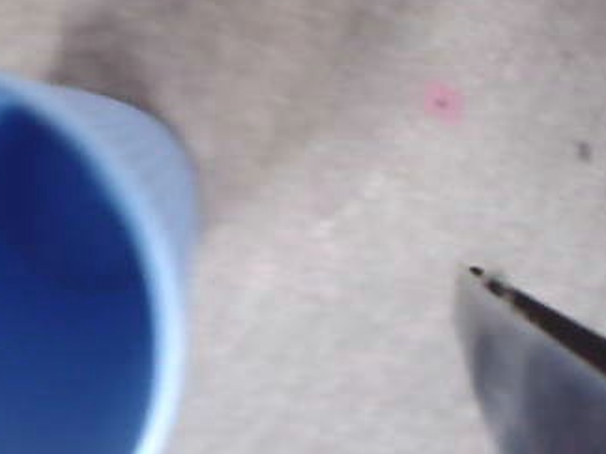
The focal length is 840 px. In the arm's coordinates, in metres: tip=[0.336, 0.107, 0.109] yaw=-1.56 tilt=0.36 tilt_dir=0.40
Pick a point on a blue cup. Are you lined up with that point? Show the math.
Blue cup: at (32, 200)
Where the gripper would land: (245, 205)
Offset right in the picture ≈ -0.058 m
Offset up in the picture ≈ 0.000 m
Picture right, in the arm's axes = (cos(yaw), sin(yaw)) = (cos(-1.56), sin(-1.56)) = (0.011, -1.000)
Picture up, in the arm's axes = (-sin(yaw), cos(yaw)) = (1.000, 0.011)
Move = offset right × picture right + offset up × picture up = -0.058 × (0.011, -1.000) + 0.000 × (1.000, 0.011) = (-0.001, 0.058) m
Target = tip + move = (0.336, 0.107) + (-0.001, 0.058) = (0.335, 0.165) m
Length of the move = √((-0.001)² + 0.058²) = 0.058 m
Lined up (within 0.02 m)? 0.058 ≥ 0.02, so no
